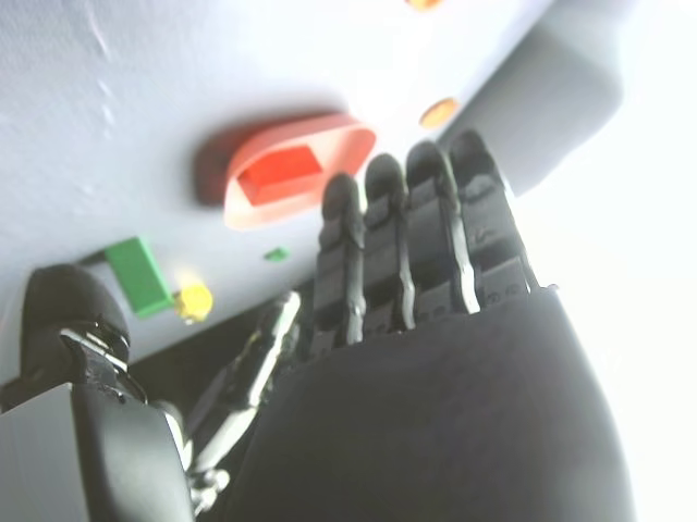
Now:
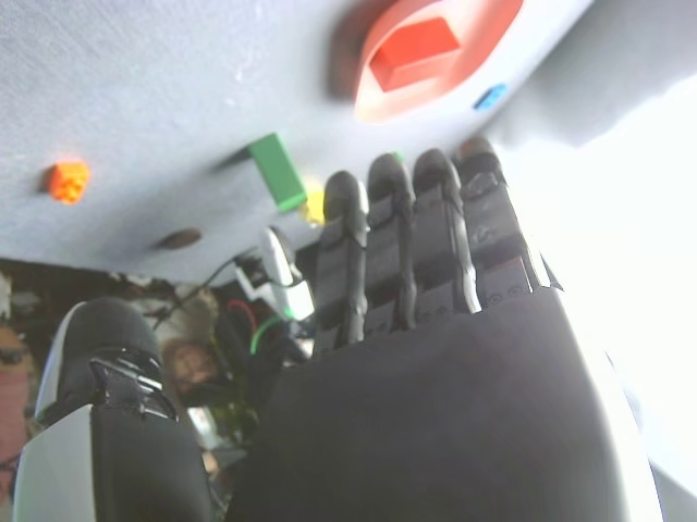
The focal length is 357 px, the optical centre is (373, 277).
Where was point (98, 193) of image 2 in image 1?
out of view
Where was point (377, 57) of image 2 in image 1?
[244, 174]
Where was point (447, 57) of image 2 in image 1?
[311, 178]
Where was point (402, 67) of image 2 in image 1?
[268, 187]
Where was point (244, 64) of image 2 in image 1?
[94, 179]
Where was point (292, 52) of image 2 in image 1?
[151, 169]
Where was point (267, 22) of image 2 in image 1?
[119, 144]
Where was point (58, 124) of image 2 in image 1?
out of view
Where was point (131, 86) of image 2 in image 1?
out of view
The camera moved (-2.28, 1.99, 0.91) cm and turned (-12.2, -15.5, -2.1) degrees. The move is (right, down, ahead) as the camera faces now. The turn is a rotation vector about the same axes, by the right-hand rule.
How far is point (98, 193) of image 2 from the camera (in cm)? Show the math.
In image 1: out of view, so can't triangulate
Depth by eye ≈ 26.7 cm
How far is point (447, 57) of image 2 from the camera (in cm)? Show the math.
In image 1: (311, 178)
Lens distortion: small
Without the rotation = (311, 178) rotated by (12.2, 15.5, 2.1) degrees = (413, 90)
Parallax in x = 413 − 447 = -34 px
Pixels from centre = 413 − 373 = 40 px
Depth = (focal length × move right − pixels from centre × move ahead) / parallax = (357 × (-2.28) − 40 × 0.91) / (-34) = (-813.96 − 36.4) / (-34) = -850.36 / (-34) = 25.0 cm
